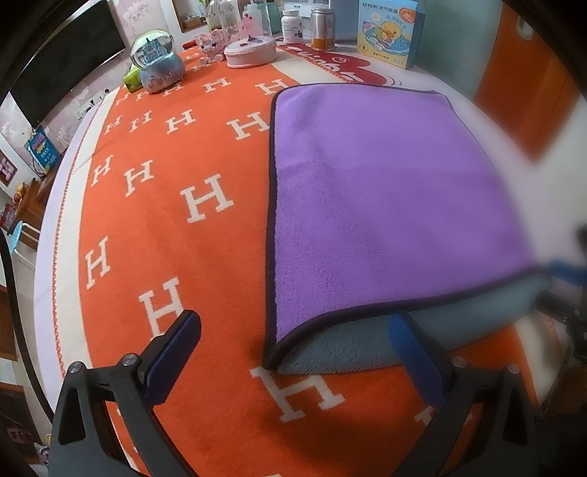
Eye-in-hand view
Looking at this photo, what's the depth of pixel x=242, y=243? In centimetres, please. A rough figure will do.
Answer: 17
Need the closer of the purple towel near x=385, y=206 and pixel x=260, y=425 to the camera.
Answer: pixel x=260, y=425
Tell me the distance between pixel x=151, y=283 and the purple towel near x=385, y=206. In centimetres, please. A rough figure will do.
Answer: 21
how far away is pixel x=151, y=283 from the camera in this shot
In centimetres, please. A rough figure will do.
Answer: 17
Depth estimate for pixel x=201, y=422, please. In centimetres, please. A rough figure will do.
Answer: 12
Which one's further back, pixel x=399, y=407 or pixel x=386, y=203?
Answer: pixel x=386, y=203
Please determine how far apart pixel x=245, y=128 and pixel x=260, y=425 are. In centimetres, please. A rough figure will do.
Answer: 29
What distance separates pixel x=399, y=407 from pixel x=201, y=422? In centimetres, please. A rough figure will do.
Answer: 14
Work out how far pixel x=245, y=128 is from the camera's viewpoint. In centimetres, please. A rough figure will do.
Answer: 23
